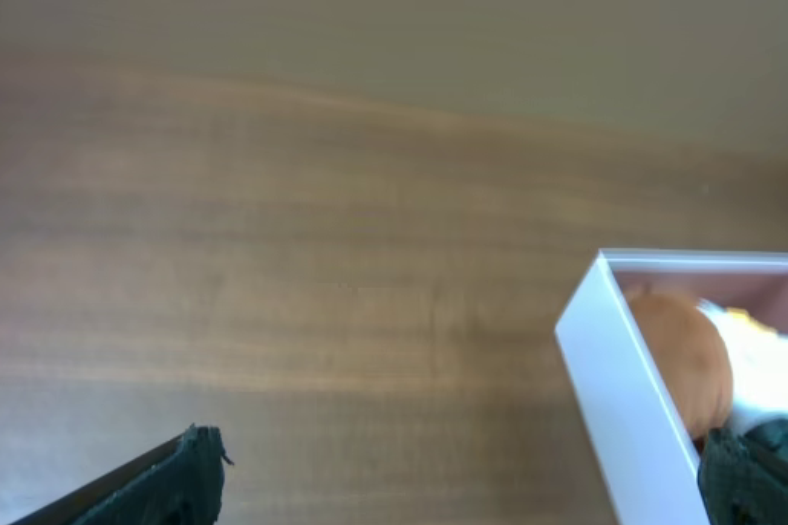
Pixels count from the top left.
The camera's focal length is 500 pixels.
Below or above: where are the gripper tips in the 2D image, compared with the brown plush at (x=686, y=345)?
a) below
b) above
a
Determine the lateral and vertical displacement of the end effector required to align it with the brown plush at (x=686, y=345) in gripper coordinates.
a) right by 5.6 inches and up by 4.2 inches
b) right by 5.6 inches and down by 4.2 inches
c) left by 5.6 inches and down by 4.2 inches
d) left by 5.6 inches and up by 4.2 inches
b
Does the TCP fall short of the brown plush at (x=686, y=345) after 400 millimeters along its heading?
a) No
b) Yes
a
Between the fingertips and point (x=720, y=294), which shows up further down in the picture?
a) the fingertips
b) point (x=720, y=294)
a
